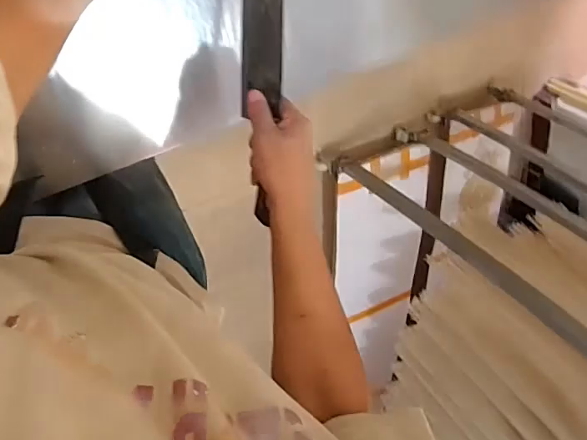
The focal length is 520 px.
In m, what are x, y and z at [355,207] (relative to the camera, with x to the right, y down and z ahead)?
(0.214, -0.040, 1.765)

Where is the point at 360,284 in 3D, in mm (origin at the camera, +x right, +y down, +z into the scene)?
(265, 247, 1970)

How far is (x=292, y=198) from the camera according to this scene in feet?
1.673

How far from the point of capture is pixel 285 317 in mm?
501

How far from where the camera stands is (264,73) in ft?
1.820

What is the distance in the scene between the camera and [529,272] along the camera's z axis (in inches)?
49.97

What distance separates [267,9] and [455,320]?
128.1 centimetres

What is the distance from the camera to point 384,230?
1803mm

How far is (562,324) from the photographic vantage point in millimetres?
1101

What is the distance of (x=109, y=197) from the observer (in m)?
0.688

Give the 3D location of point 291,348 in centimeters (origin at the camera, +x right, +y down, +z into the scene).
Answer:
(0.3, 12.3, 48.8)

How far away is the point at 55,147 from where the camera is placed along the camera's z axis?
576mm

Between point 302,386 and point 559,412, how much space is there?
1.025 metres

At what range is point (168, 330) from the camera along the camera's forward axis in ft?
1.210
